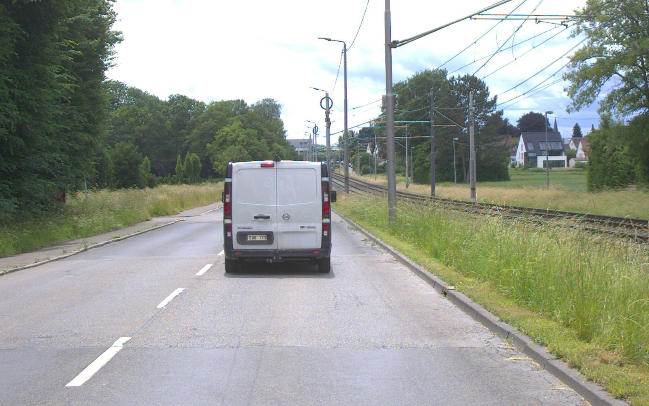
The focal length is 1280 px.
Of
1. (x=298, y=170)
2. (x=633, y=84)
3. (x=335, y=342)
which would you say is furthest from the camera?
(x=633, y=84)

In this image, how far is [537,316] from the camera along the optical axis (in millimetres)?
13402

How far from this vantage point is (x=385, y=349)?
39.7 feet

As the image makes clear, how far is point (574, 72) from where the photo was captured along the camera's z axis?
78.4 m

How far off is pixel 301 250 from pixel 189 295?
4098mm

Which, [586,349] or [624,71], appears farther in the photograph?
[624,71]

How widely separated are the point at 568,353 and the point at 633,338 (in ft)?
1.79

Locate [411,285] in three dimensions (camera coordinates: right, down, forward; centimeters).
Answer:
(130, 123, 1928)

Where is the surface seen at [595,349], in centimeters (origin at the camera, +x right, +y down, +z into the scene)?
(228, 122, 1083)

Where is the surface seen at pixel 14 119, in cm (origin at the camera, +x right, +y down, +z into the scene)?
(-917, -244, 3796)

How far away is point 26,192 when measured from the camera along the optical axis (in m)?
42.0

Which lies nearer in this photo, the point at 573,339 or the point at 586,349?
the point at 586,349

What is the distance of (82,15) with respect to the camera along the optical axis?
47.2 meters

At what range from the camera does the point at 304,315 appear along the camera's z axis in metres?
14.7

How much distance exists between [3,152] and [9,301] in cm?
1834

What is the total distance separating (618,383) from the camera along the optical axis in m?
8.95

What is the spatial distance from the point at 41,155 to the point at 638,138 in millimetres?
44316

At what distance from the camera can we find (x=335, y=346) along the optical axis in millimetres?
12075

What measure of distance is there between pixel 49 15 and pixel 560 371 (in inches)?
1318

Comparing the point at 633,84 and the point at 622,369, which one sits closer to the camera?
the point at 622,369

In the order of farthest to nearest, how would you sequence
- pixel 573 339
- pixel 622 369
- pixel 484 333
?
pixel 484 333 > pixel 573 339 > pixel 622 369

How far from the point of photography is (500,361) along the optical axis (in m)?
11.1

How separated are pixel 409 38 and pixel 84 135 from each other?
61.2 feet
